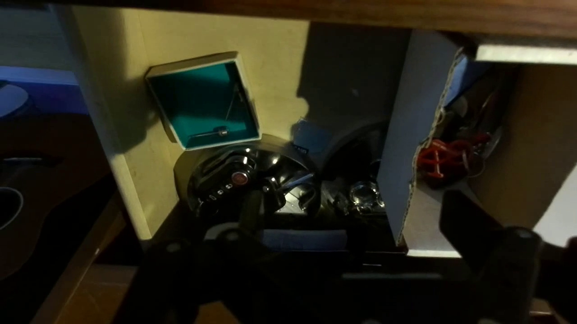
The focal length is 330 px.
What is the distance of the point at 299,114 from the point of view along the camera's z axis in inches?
11.70

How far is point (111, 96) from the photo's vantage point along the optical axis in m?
0.207

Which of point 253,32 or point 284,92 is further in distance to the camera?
point 284,92

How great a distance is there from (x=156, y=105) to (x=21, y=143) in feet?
2.166

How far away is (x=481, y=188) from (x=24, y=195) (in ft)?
2.435

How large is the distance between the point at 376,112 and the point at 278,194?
11.4 cm

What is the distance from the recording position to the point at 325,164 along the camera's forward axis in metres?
0.314

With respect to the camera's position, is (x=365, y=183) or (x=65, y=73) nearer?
(x=365, y=183)

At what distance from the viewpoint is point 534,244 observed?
4.24 inches

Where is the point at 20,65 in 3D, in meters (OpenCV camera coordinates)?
(-1.115, -0.409, 1.370)

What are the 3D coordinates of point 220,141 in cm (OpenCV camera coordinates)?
(-6.0, -2.0, 28.6)

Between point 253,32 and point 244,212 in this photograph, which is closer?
point 244,212

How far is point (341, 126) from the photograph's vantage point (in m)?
0.302

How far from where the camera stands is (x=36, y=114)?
2.659 feet

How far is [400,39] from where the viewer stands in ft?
0.816

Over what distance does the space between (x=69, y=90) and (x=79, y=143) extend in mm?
758

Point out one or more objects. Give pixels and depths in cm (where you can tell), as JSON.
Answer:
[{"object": "teal-lined box", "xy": [208, 107]}, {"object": "key fob", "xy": [230, 180], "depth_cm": 29.7}, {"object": "cardboard box", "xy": [405, 135]}]

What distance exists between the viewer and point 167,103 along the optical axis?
26.7 centimetres
